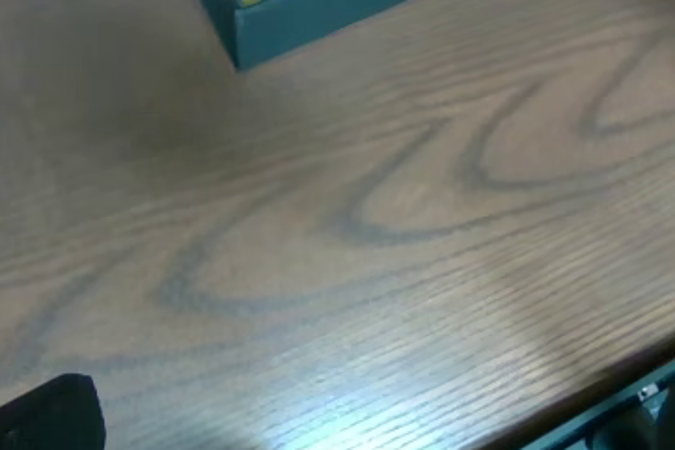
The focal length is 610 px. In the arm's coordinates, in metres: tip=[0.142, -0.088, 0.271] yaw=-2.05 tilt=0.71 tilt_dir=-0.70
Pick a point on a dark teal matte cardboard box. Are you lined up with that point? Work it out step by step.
Dark teal matte cardboard box: pixel (276, 25)
Spot straight below the gripper: (283, 357)
Error right in the picture ≈ -0.014 m
Error up in the picture ≈ 0.193 m
Picture right, in the arm's axes = (cos(yaw), sin(yaw)) = (cos(-2.05), sin(-2.05)) = (-0.461, -0.887)
Picture up, in the arm's axes = (-sin(yaw), cos(yaw)) = (0.887, -0.461)
Move = error right × picture right + error up × picture up = -0.014 × (-0.461, -0.887) + 0.193 × (0.887, -0.461) = (0.178, -0.077) m
Target = tip + move = (0.142, -0.088) + (0.178, -0.077) = (0.320, -0.165) m
Distance to move = √(0.178² + (-0.077)²) = 0.194 m
Lined up (within 0.02 m)? 0.194 ≥ 0.02, so no
